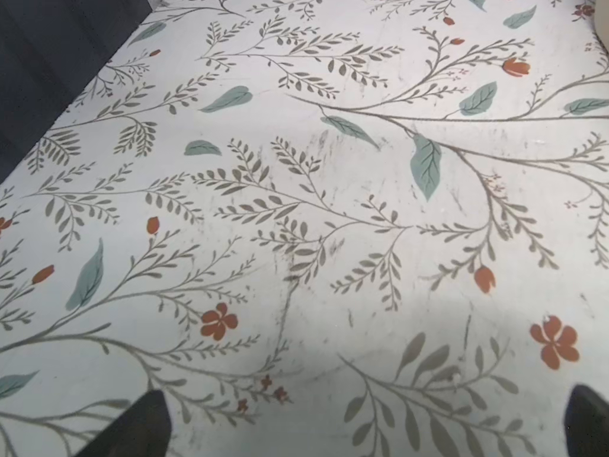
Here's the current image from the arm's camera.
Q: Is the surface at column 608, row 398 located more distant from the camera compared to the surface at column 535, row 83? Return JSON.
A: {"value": false}
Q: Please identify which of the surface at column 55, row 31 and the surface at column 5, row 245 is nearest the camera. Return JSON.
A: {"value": "surface at column 5, row 245"}
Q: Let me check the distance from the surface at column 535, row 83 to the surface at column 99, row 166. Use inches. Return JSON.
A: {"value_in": 9.8}
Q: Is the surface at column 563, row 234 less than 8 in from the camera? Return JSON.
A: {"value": true}
